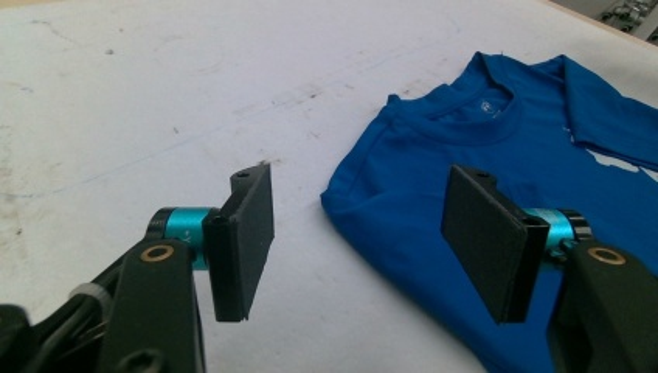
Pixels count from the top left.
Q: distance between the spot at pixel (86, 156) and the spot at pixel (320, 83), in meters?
I'd say 0.157 meters.
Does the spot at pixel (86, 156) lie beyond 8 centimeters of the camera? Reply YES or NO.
YES
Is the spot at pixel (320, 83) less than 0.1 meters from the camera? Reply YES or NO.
NO
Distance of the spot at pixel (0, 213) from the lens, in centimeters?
It's roughly 15.0 centimeters from the lens.
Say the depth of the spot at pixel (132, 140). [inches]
Around 7.5 inches.
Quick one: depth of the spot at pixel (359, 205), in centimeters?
I'd estimate 16.8 centimeters.
